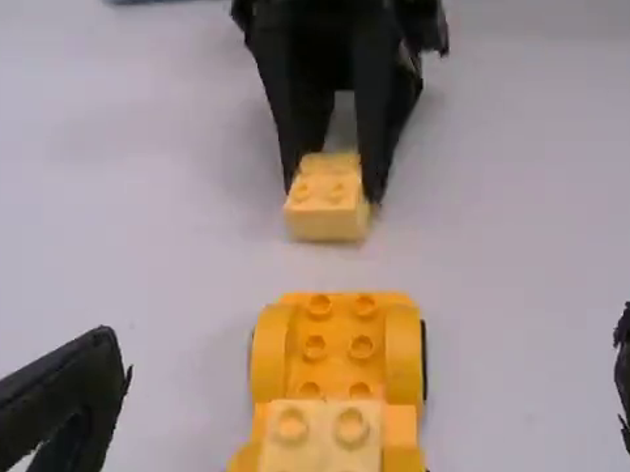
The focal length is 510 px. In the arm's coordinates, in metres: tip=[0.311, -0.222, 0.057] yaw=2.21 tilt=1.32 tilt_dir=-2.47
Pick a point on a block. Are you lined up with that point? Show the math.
Block: at (326, 207)
Going straight down, the gripper lands at: (400, 469)
Error right in the picture ≈ -0.028 m
Error up in the picture ≈ 0.107 m
Picture right, in the arm's axes = (cos(yaw), sin(yaw)) = (cos(2.21), sin(2.21)) = (-0.597, 0.803)
Picture up, in the arm's axes = (-sin(yaw), cos(yaw)) = (-0.803, -0.597)
Move = error right · picture right + error up · picture up = -0.028 · (-0.597, 0.803) + 0.107 · (-0.803, -0.597) = (-0.069, -0.086) m
Goal = tip + move = (0.311, -0.222) + (-0.069, -0.086) = (0.242, -0.308) m
Length of the move = √((-0.069)² + (-0.086)²) = 0.110 m
Lined up (within 0.02 m)? 0.110 ≥ 0.02, so no
